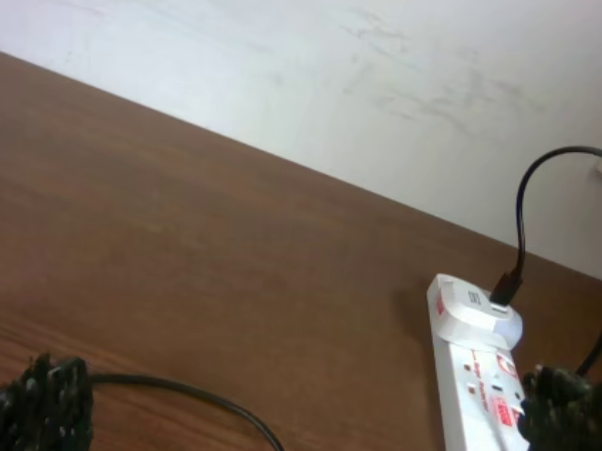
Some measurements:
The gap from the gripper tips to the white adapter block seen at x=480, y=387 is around 28 cm.
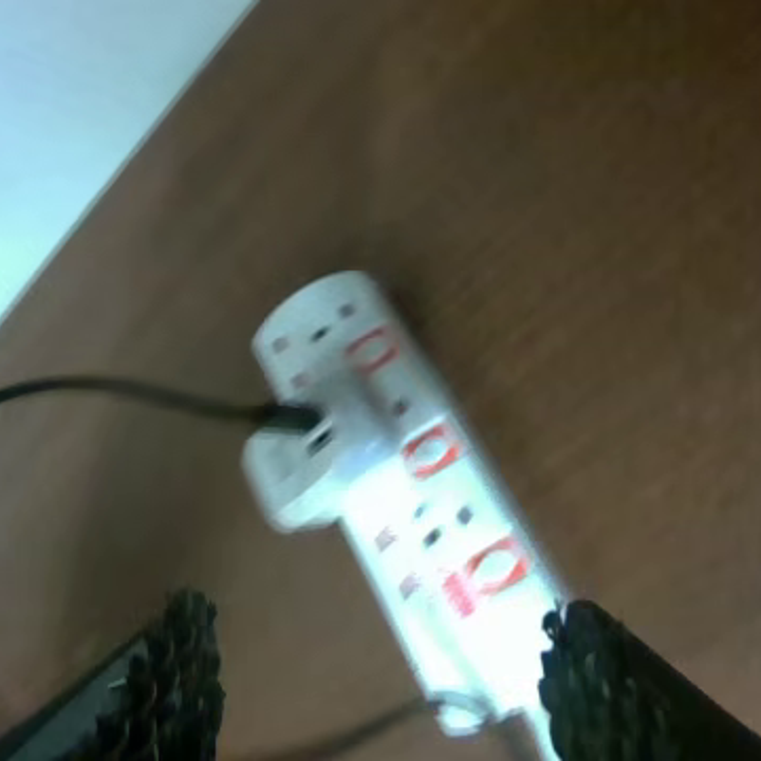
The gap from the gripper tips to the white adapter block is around 20 cm.
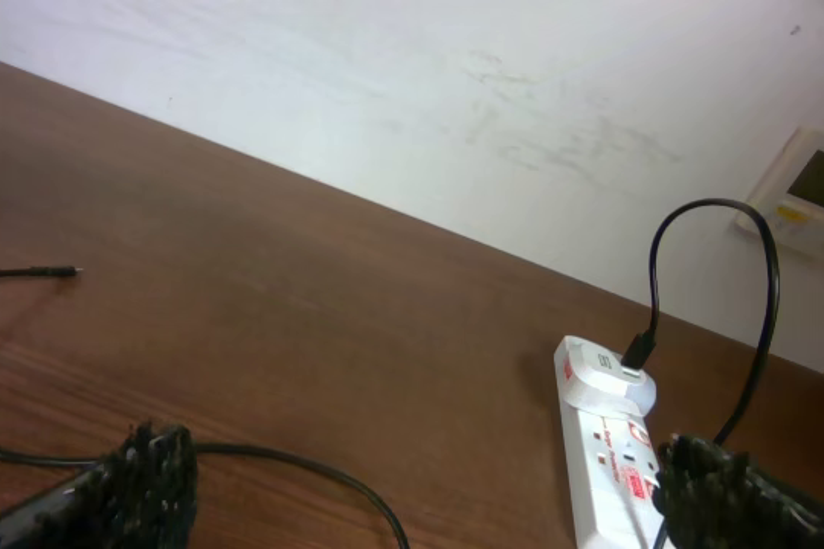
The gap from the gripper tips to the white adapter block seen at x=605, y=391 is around 30 cm.
